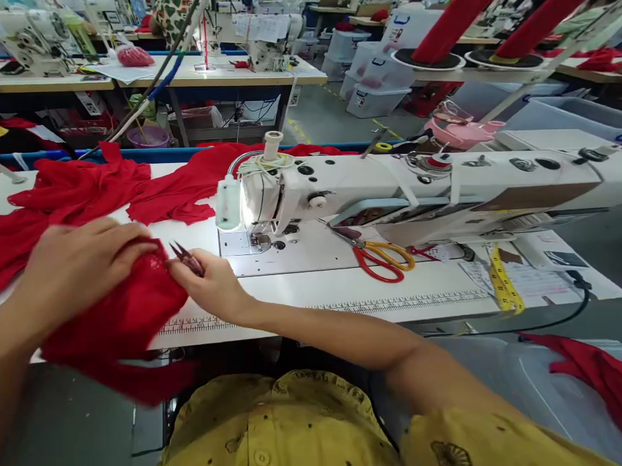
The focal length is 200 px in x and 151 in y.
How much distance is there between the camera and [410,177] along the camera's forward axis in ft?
0.88

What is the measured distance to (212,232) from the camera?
0.37 metres

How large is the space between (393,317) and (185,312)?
32.4 centimetres

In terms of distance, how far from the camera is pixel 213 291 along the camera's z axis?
19.3cm

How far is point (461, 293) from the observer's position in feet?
1.53

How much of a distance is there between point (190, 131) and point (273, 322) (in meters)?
1.83

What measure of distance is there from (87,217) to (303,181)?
0.43 metres

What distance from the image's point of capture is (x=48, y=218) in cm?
24.4

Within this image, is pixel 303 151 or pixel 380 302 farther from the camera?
pixel 303 151

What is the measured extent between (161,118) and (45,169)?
2.31 meters

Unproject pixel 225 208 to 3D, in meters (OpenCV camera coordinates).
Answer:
(-0.089, -0.036, 0.203)

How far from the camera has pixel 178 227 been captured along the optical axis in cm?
35.2

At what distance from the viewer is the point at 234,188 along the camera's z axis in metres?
0.22

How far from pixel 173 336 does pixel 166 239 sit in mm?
217

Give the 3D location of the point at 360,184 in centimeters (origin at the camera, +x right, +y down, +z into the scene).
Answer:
(4.8, -6.8, 24.1)

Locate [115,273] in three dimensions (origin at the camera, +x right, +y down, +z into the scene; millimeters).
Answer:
(-173, 50, 141)

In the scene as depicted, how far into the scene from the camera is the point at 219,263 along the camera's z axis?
215 mm

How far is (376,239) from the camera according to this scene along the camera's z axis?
48.8 cm

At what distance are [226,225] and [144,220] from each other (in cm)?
26.3
